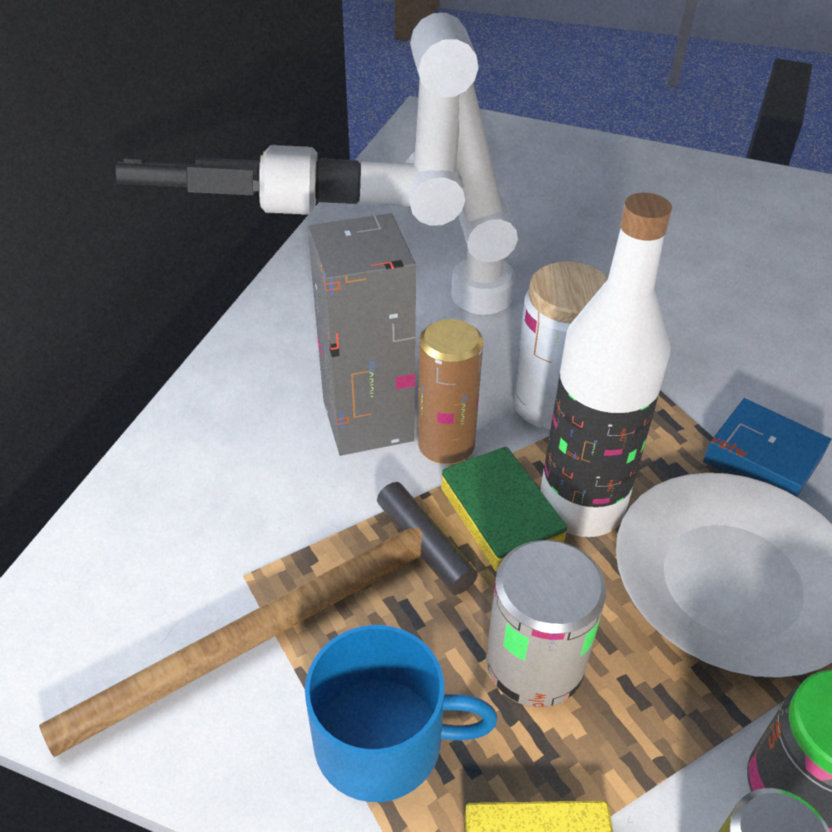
### At what distance from the camera does the box seen at (766, 448) appear? Report lengths in cm. Round it.
around 80 centimetres

### The plate seen at (731, 572) closer than 180 centimetres to the lens? Return a boolean.
true

### Need the farther of the hammer seen at (269, 621) and the spot at pixel (574, 804) from the camera.
the hammer seen at (269, 621)

### Could you estimate how far the bottle seen at (610, 380) is from the camera? Report lengths in cm. Round it.
around 64 centimetres

